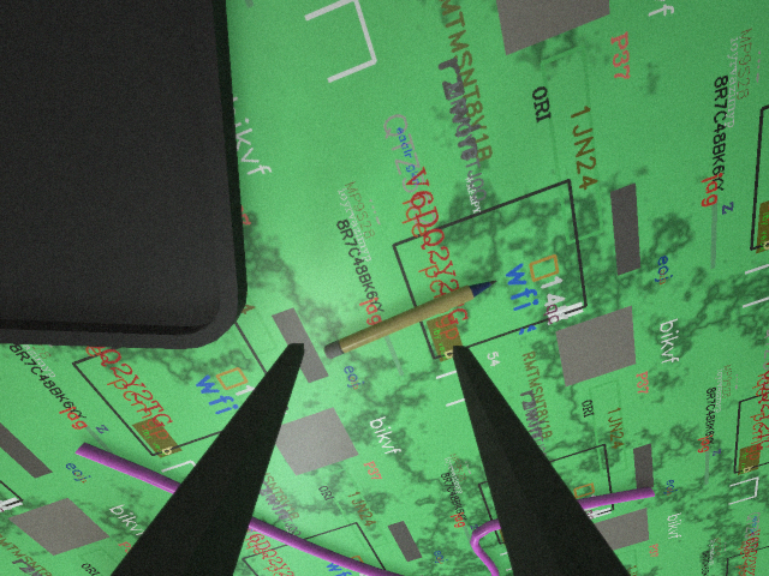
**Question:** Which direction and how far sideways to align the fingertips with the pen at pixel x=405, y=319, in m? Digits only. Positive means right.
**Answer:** +0.012

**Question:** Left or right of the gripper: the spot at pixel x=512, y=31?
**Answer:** right

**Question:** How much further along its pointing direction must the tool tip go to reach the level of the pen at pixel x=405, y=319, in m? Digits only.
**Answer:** 0.019

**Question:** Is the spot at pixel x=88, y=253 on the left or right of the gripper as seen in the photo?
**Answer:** left

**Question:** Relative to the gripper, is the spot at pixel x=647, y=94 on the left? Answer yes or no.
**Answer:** No

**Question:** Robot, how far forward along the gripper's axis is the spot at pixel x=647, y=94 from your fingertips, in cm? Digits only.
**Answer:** 3.7

